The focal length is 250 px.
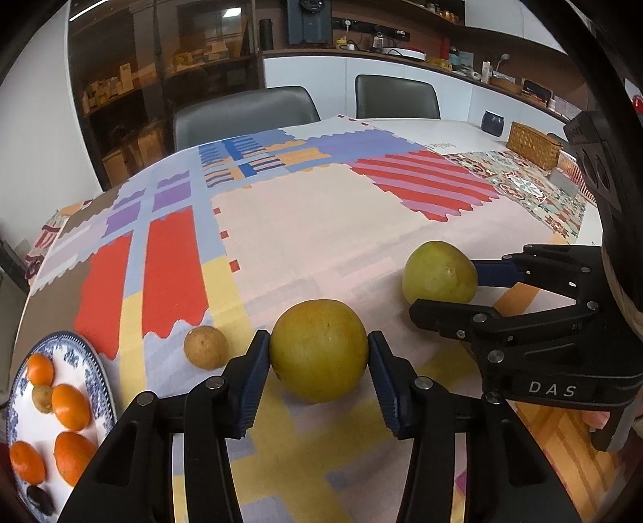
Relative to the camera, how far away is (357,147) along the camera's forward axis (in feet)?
1.263

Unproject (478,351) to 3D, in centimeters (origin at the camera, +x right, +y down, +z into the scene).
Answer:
(6.5, 3.1, 8.1)

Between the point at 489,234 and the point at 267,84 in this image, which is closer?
the point at 489,234

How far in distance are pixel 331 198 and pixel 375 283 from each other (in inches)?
5.02

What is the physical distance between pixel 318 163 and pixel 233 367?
0.317 m

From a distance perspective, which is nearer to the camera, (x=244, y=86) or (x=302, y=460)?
(x=302, y=460)

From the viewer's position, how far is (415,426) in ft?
0.203

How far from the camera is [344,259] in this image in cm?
19.7

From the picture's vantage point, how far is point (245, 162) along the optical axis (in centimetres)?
35.6

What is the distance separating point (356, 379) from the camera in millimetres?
106

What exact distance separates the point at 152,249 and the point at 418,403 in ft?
0.865

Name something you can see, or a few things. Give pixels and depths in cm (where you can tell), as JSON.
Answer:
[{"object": "small brown fruit", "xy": [206, 347], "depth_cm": 12.4}, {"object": "dark blue jar", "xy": [492, 122], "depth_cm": 60.4}, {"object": "blue-and-white plate", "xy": [98, 362]}, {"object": "patterned tablecloth", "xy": [321, 217], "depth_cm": 23.8}, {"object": "wicker basket", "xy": [532, 145]}, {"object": "yellow-orange round fruit", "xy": [319, 350], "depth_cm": 9.8}]

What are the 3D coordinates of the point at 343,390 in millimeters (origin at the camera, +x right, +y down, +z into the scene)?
(11, 52, 103)

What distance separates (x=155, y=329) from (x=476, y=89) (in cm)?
216.7

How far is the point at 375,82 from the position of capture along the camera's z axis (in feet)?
2.170

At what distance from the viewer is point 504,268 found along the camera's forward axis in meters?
0.128

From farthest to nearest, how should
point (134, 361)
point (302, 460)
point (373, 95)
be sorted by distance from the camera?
1. point (373, 95)
2. point (134, 361)
3. point (302, 460)

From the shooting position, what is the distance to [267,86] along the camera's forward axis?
783mm
